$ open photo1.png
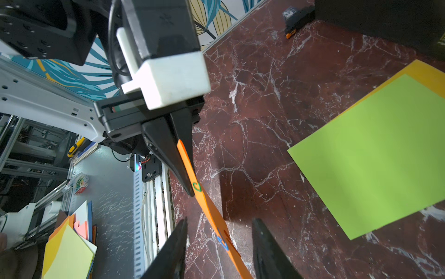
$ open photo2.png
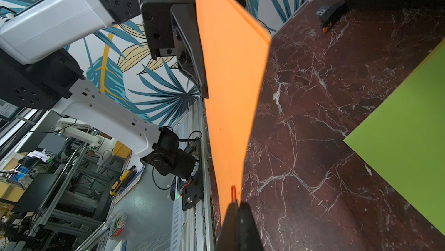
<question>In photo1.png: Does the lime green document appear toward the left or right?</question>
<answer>right</answer>
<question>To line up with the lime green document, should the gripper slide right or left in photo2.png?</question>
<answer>right</answer>
